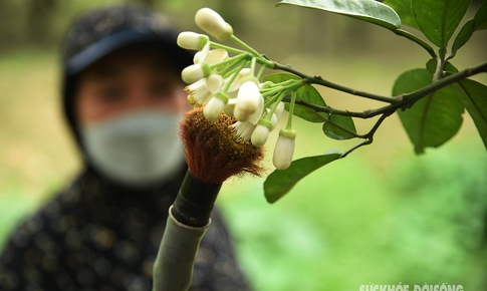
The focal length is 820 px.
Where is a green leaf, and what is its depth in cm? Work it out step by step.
Pixel: (429, 111)
Edges: (411, 70), (442, 143)
Span in the image = sqrt((442 - 411)^2 + (143 - 70)^2) = 79 px
True span: about 5.9 cm
Distance = focal length * true span / span in the image = 820 * 5.9 / 79 = 61.2 cm
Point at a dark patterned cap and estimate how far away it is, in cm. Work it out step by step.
Pixel: (117, 35)
Edges: (63, 42), (172, 29)
Span in the image = sqrt((172 - 63)^2 + (42 - 29)^2) = 110 px
True span: about 19.1 cm
Distance = focal length * true span / span in the image = 820 * 19.1 / 110 = 142.4 cm
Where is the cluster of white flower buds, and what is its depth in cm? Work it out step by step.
Pixel: (234, 86)
Edges: (196, 14), (290, 163)
Span in the image = sqrt((290 - 196)^2 + (163 - 14)^2) = 176 px
True span: about 10.2 cm
Distance = focal length * true span / span in the image = 820 * 10.2 / 176 = 47.5 cm
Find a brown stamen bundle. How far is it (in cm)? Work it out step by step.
Pixel: (217, 149)
Edges: (180, 123), (259, 175)
Span in the image = sqrt((259 - 180)^2 + (175 - 123)^2) = 95 px
True span: about 5.7 cm
Distance = focal length * true span / span in the image = 820 * 5.7 / 95 = 49.2 cm
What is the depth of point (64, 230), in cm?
134.7
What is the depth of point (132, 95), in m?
1.384
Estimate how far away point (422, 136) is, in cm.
62.4
